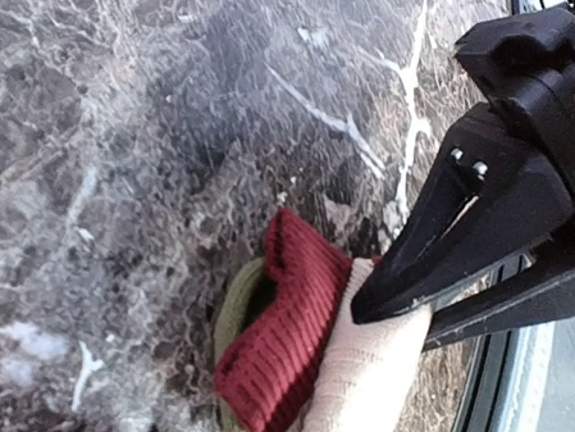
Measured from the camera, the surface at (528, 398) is 10 inches away.
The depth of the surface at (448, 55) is 11 inches.
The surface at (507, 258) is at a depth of 4 inches.
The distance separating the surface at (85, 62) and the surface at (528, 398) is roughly 13 inches.
